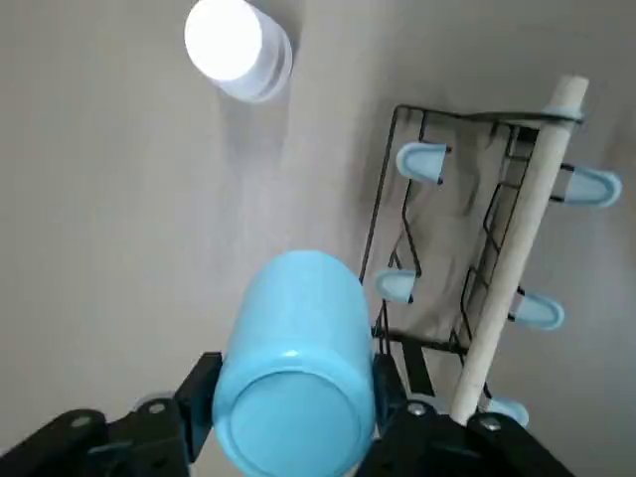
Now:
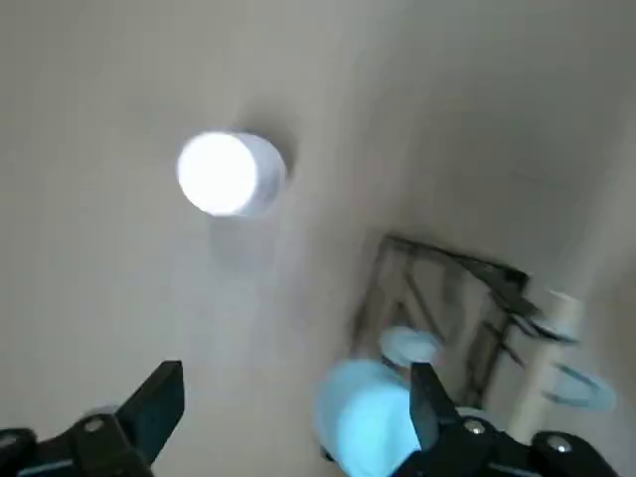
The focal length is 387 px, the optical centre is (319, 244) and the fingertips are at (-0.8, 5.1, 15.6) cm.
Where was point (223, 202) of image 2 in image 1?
[230, 67]
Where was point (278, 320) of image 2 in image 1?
[294, 200]
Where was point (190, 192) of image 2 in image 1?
[198, 57]
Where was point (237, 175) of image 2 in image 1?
[243, 34]
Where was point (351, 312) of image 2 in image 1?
[364, 186]
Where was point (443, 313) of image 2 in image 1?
[458, 181]
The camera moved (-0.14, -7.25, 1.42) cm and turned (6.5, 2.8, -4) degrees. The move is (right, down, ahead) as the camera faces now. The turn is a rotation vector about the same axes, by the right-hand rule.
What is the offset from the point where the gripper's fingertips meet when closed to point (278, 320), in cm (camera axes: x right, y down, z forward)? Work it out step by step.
Match in image 1: (294, 200)
Lens distortion: small
Corrected for the turn = (294, 200) rotated by (-6.5, -2.8, 4) degrees = (277, 242)
Disparity in y = 242 - 320 = -78 px
Pixels from centre = 242 - 244 = -2 px
Depth = (focal length * move down - pixels from centre * move ahead) / disparity = (387 * (-7.25) - (-2) * 1.42) / (-78) = (-2805.75 - (-2.84)) / (-78) = -2802.91 / (-78) = 35.9 cm
Right of the camera = (x - centre x) * depth / focal length = (278 - 319) * 35.9 / 387 = -3.8 cm
Down from the camera = (y - centre y) * depth / focal length = (320 - 244) * 35.9 / 387 = 7.1 cm
From the fingertips = (right, down, depth) - fingertips = (-3.8, 7.1, 35.9) - (-0.8, 5.1, 15.6) = (-3.0, 2.0, 20.3) cm
Between the fingers? no
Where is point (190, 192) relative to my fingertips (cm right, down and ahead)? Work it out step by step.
Match in image 1: (198, 57)
Lens distortion: small
Corrected for the turn = (198, 57) rotated by (-6.5, -2.8, 4) degrees = (195, 98)
Disparity in y = 98 - 192 = -94 px
Pixels from centre = 98 - 244 = -146 px
Depth = (focal length * move down - pixels from centre * move ahead) / disparity = (387 * (-7.25) - (-146) * 1.42) / (-94) = (-2805.75 - (-207.32)) / (-94) = -2598.43 / (-94) = 27.6 cm
Right of the camera = (x - centre x) * depth / focal length = (190 - 319) * 27.6 / 387 = -9.2 cm
Down from the camera = (y - centre y) * depth / focal length = (192 - 244) * 27.6 / 387 = -3.7 cm
From the fingertips = (right, down, depth) - fingertips = (-9.2, -3.7, 27.6) - (-0.8, 5.1, 15.6) = (-8.4, -8.8, 12.0) cm
Between the fingers? no
